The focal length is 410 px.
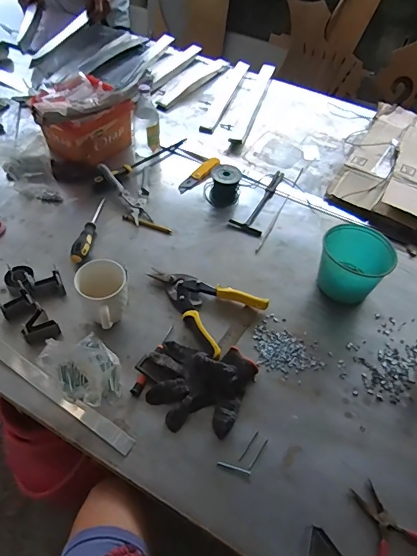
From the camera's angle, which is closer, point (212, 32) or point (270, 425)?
point (270, 425)

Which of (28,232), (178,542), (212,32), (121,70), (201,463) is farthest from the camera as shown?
(212,32)

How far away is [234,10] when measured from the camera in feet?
6.305

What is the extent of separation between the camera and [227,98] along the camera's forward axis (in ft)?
4.153

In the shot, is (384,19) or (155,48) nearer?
(155,48)

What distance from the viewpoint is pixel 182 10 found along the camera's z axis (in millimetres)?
2024

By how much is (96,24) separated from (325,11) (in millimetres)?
978

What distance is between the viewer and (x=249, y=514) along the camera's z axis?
0.575 meters

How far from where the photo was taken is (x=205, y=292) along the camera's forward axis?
0.799 meters

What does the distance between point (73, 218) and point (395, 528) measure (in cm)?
83.0

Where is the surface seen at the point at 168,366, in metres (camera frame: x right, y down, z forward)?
(-0.066, 0.146, 0.682)

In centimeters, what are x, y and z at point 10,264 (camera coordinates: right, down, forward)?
(-37.8, -2.7, 78.6)

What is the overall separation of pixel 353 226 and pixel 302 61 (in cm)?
145.5

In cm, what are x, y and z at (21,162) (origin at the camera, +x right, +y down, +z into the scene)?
(-42.4, -26.2, 93.2)

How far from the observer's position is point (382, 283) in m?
0.845

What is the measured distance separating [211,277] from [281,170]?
0.411 meters

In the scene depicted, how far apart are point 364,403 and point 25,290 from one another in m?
0.632

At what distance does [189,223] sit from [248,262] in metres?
0.169

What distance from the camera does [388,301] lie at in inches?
32.15

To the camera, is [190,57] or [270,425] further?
[190,57]

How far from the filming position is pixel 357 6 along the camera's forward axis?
5.519ft

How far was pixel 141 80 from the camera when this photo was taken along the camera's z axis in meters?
0.997

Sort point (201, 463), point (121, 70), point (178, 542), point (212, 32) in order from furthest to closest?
point (212, 32), point (121, 70), point (178, 542), point (201, 463)
